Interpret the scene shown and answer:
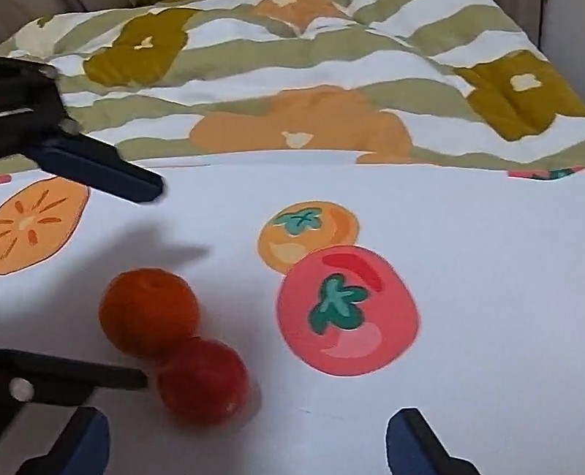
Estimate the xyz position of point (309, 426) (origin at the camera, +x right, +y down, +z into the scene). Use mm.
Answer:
(7, 67, 150)

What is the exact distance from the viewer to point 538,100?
0.553 metres

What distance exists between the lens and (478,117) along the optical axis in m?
0.563

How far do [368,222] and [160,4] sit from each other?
104.3cm

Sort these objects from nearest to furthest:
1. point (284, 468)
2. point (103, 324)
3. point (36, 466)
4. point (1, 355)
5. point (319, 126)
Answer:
point (36, 466) → point (1, 355) → point (284, 468) → point (103, 324) → point (319, 126)

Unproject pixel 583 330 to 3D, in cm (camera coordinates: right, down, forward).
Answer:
(12.8, 3.5, 16.3)

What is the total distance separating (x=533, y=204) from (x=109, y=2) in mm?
1201

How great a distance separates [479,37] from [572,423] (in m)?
0.760

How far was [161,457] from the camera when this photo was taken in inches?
5.65

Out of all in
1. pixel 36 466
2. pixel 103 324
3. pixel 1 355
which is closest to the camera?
pixel 36 466

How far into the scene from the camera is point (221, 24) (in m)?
0.723

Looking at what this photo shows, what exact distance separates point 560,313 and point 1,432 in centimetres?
21.8

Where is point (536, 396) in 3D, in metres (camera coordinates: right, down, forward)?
(0.097, 0.057, 0.148)

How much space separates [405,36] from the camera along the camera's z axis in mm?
794

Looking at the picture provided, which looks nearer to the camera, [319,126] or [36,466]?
[36,466]

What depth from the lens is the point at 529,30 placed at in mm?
1039

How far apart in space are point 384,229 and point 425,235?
0.020 m

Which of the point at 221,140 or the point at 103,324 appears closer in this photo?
the point at 103,324

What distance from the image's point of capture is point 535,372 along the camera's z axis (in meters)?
0.155

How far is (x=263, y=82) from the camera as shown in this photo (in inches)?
25.67

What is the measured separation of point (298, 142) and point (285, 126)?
0.138ft

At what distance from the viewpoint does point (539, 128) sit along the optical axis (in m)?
0.526

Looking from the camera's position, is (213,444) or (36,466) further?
(213,444)
